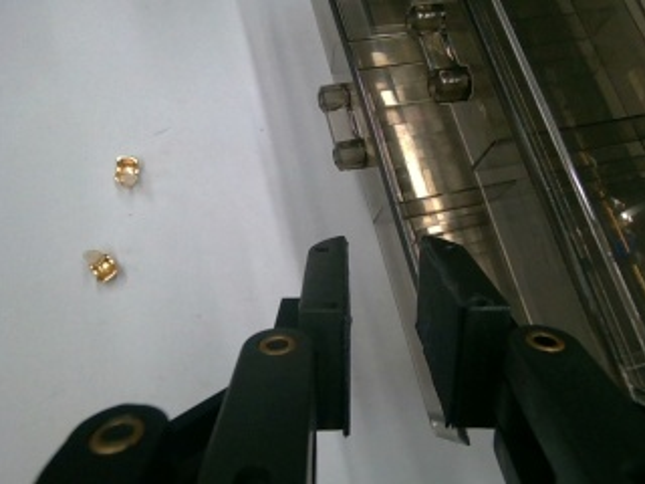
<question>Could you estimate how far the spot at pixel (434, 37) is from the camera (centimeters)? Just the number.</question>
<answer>13.9</answer>
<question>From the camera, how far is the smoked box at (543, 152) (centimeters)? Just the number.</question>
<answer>10.9</answer>
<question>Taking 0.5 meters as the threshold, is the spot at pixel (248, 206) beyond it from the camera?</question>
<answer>no</answer>
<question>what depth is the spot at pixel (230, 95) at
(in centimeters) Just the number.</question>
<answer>22.9</answer>
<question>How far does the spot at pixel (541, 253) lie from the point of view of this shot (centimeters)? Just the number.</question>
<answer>11.4</answer>
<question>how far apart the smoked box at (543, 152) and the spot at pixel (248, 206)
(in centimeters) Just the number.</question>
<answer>13.7</answer>
